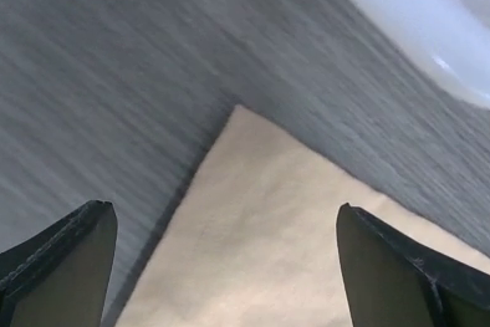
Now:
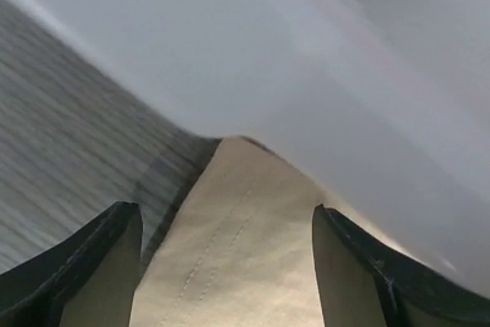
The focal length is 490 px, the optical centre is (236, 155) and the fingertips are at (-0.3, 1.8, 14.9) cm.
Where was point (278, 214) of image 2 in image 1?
[281, 173]
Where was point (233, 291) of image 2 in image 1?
[239, 246]
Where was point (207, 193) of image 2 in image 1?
[220, 156]
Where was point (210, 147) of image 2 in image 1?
[222, 119]
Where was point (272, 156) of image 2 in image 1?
[277, 124]
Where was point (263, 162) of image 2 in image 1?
[267, 128]
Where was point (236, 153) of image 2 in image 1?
[247, 120]
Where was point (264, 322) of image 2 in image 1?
[265, 277]
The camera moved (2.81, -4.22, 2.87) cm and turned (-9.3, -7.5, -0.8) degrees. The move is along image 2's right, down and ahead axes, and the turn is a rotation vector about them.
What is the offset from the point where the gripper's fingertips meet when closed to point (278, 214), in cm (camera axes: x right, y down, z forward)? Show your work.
Match in image 1: (281, 173)
Lens distortion: small
Corrected for the turn = (281, 173) rotated by (9.3, 7.5, 0.8) degrees = (348, 94)
Parallax in y = 94 - 214 = -120 px
Pixels from centre = 94 - 155 = -61 px
Depth = (focal length · move down - pixels from centre · move ahead) / parallax = (490 · (-4.22) - (-61) · 2.87) / (-120) = (-2067.8 - (-175.07)) / (-120) = -1892.73 / (-120) = 15.8 cm
Right of the camera = (x - centre x) · depth / focal length = (278 - 236) · 15.8 / 490 = 1.4 cm
Down from the camera = (y - centre y) · depth / focal length = (214 - 155) · 15.8 / 490 = 1.9 cm
From the fingertips = (right, down, depth) - fingertips = (1.4, 1.9, 15.8) - (-0.3, 1.8, 14.9) = (1.7, 0.1, 0.9) cm
Between the fingers? yes
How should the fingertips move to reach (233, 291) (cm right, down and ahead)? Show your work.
Match in image 1: (239, 246)
Lens distortion: small
Corrected for the turn = (239, 246) rotated by (9.3, 7.5, 0.8) degrees = (302, 166)
Parallax in y = 166 - 291 = -125 px
Pixels from centre = 166 - 155 = 11 px
Depth = (focal length · move down - pixels from centre · move ahead) / parallax = (490 · (-4.22) - 11 · 2.87) / (-125) = (-2067.8 - 31.57) / (-125) = -2099.37 / (-125) = 16.8 cm
Right of the camera = (x - centre x) · depth / focal length = (233 - 236) · 16.8 / 490 = -0.1 cm
Down from the camera = (y - centre y) · depth / focal length = (291 - 155) · 16.8 / 490 = 4.7 cm
From the fingertips = (right, down, depth) - fingertips = (-0.1, 4.7, 16.8) - (-0.3, 1.8, 14.9) = (0.2, 2.9, 1.9) cm
Between the fingers? no
